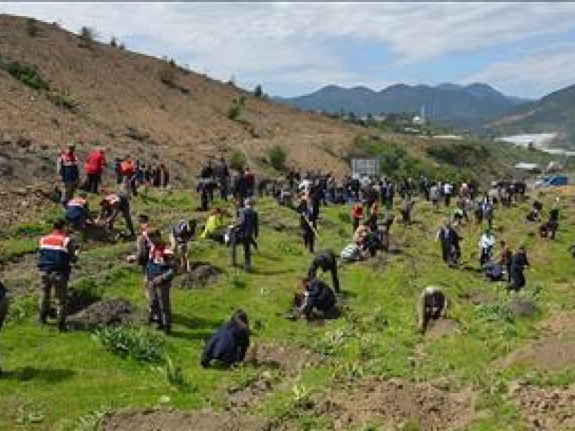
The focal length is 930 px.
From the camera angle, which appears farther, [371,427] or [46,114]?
[46,114]

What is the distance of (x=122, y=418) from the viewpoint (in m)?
15.0

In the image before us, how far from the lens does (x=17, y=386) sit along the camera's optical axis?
16175 millimetres

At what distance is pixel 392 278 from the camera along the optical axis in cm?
2747

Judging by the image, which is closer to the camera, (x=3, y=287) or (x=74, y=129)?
(x=3, y=287)

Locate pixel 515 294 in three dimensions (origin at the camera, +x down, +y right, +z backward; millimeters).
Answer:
(2068, 5986, -24430)

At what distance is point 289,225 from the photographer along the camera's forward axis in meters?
35.1

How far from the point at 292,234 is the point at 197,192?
7912 millimetres

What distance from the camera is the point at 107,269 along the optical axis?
2462 centimetres

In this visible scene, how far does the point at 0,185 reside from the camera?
124 ft

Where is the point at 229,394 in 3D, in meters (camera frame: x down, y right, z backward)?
(3.13, -1.01, -16.37)

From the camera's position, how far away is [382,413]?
14.6 meters

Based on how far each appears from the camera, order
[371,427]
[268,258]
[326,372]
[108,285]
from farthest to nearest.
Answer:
1. [268,258]
2. [108,285]
3. [326,372]
4. [371,427]

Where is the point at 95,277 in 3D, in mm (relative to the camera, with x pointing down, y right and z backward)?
(1561, -4820, -23603)

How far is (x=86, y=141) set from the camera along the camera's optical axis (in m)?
61.0

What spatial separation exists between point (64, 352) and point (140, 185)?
2327 cm

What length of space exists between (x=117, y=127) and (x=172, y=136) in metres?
6.19

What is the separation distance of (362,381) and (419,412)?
222cm

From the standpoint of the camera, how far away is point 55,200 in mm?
33042

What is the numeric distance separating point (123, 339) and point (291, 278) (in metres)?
8.22

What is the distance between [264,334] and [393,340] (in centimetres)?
296

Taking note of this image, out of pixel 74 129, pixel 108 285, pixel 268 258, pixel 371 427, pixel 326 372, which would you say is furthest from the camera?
pixel 74 129

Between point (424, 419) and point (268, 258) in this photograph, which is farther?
point (268, 258)
